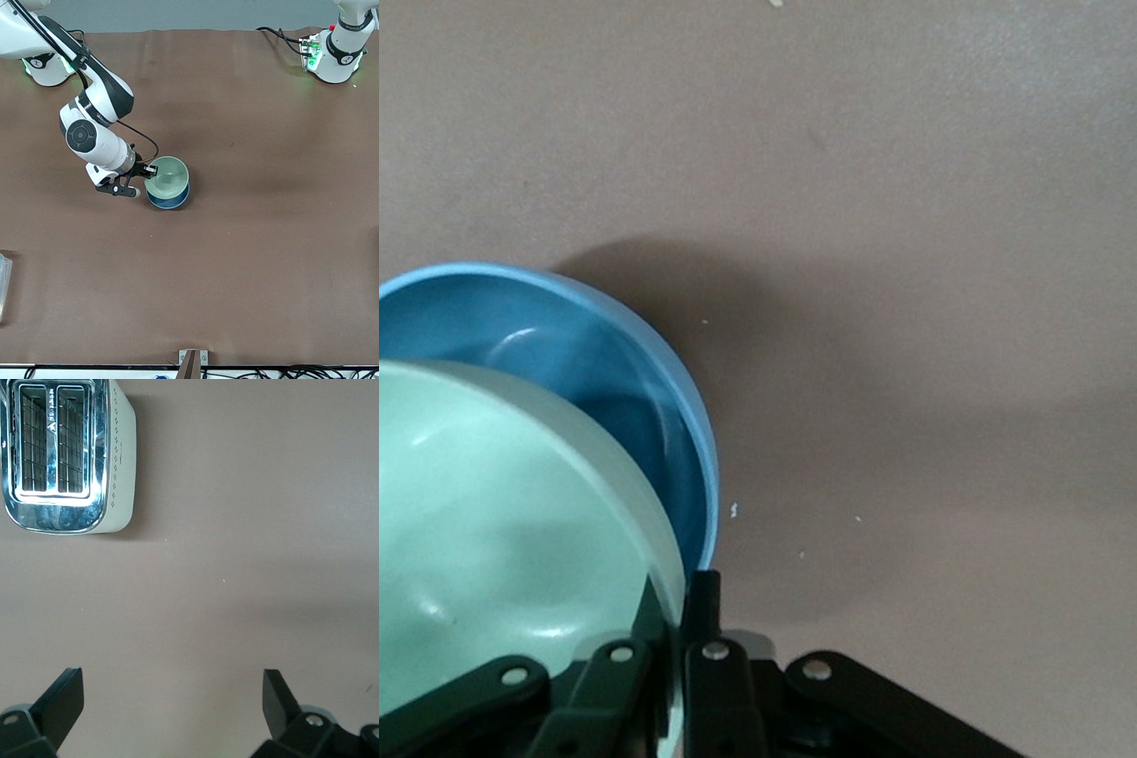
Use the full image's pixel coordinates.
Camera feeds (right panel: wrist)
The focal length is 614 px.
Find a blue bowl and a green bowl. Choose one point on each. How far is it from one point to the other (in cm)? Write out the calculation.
Blue bowl: at (572, 364), depth ≈ 19.7 cm
Green bowl: at (420, 538), depth ≈ 17.7 cm
Gap in the image plane ≈ 6.5 cm
Depth gap = 19.7 − 17.7 = 2.0 cm
Distance = √(gap in the image plane² + depth gap²) = √(6.5² + 2.0²) = 6.8 cm
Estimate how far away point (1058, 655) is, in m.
0.22
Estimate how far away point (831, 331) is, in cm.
19.9
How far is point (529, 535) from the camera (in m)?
0.18
